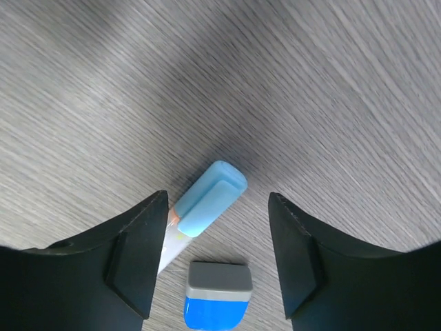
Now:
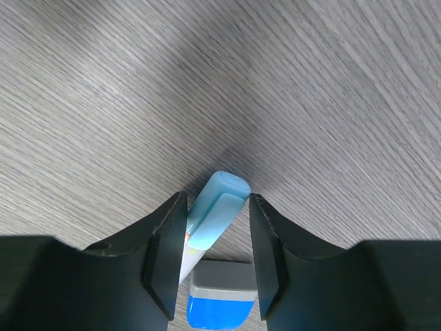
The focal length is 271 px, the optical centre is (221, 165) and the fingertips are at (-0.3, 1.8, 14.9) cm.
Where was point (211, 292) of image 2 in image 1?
[208, 292]
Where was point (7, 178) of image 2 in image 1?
[15, 183]
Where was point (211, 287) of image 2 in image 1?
[208, 288]
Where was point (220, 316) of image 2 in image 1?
[217, 318]
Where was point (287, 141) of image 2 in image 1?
[280, 149]
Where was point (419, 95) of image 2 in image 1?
[402, 107]
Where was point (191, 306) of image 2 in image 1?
[188, 307]
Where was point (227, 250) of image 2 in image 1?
[223, 253]
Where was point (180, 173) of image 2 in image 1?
[179, 179]
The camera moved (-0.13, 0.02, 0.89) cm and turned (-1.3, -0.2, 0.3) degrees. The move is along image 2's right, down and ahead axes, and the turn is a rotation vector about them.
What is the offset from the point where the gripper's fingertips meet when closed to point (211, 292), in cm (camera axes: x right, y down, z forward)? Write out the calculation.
Match in image 1: (208, 292)
Lens distortion: small
Without the rotation = (208, 292) rotated by (1.3, 0.2, -0.3) degrees = (210, 285)
Parallax in y = 285 − 292 = -7 px, too small to triangulate
Depth ≈ 16.4 cm
Right of the camera = (x − centre x) × depth ÷ focal length = (211 − 221) × 16.4 ÷ 271 = -0.6 cm
Down from the camera = (y − centre y) × depth ÷ focal length = (292 − 165) × 16.4 ÷ 271 = 7.7 cm
Offset = (right, down, depth) − fingertips = (-0.6, 7.7, 16.4) − (-0.3, 1.8, 14.9) = (-0.3, 5.9, 1.5) cm
Is that point where the fingertips would close? no
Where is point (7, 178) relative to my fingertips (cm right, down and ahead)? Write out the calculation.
Match in image 1: (15, 183)
Lens distortion: small
Without the rotation = (15, 183) rotated by (1.3, 0.2, -0.3) degrees = (17, 178)
Parallax in x = 17 − 7 = 10 px
Pixels from centre = 17 − 221 = -204 px
Depth = (focal length × move right − pixels from centre × move ahead) ÷ parallax = (271 × (-0.13) − (-204) × 0.89) ÷ 10 = (-35.23 − (-181.56)) ÷ 10 = 146.33 ÷ 10 = 14.6 cm
Right of the camera ≈ -11.7 cm
Down from the camera ≈ 0.8 cm
Offset = (right, down, depth) − fingertips = (-11.7, 0.8, 14.6) − (-0.3, 1.8, 14.9) = (-11.4, -1.0, -0.3) cm
Is that point where the fingertips would close? no
